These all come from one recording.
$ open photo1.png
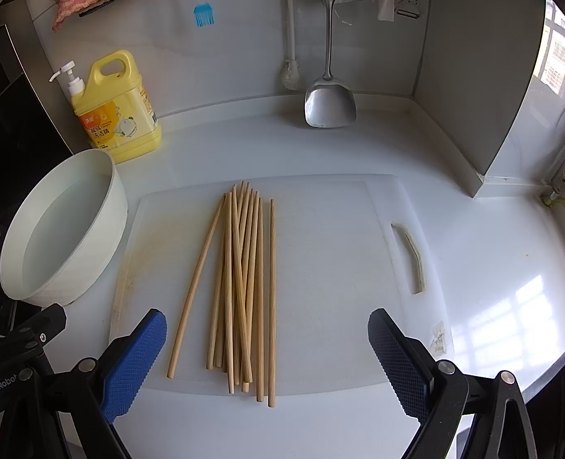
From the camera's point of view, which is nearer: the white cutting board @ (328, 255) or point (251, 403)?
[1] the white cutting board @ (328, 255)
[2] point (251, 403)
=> 2
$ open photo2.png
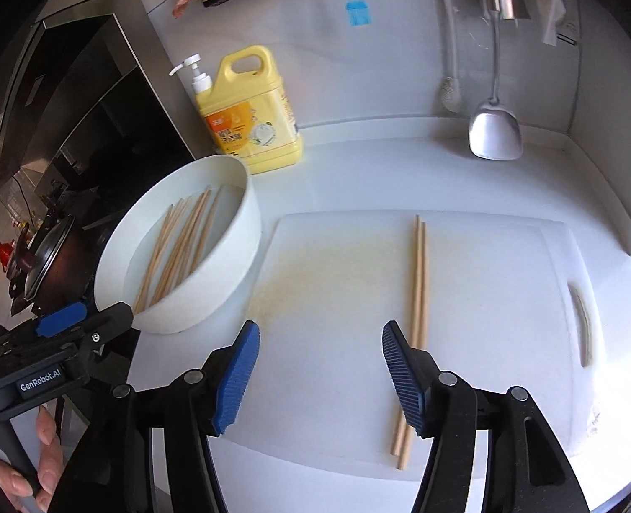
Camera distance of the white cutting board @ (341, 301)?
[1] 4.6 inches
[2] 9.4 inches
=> 2
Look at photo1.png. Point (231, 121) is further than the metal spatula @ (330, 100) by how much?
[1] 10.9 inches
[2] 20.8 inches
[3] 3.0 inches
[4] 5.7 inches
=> 3
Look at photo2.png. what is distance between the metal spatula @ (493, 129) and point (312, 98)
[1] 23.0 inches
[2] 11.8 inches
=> 2
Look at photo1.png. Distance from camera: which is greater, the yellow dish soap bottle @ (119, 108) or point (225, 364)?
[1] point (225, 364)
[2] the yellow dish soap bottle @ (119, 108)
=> 2
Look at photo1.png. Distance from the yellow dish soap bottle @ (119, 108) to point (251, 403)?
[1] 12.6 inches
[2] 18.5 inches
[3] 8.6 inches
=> 2
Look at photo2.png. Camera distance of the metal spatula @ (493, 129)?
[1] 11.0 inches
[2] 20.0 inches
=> 1
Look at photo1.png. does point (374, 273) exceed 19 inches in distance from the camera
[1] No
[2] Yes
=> 1
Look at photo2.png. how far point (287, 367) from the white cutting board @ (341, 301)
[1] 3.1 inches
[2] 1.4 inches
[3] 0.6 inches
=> 1
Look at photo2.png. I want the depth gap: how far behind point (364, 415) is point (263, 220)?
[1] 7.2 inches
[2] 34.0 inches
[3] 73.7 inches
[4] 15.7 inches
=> 1
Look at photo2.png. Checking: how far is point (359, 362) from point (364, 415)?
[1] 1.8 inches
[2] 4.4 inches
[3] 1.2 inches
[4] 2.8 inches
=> 1
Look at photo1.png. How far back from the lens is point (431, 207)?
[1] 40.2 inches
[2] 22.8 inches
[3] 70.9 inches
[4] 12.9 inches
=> 4
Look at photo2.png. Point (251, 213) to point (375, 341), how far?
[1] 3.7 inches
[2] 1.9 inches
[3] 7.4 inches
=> 3
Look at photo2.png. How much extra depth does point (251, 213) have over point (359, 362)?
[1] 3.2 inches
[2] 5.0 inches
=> 1
